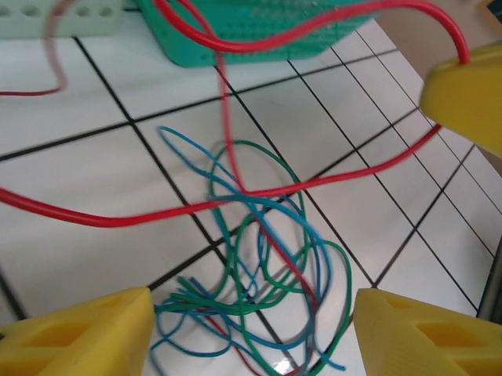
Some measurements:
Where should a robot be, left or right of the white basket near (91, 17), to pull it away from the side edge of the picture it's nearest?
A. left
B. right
B
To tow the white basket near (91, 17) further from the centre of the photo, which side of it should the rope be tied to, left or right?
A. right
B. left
B
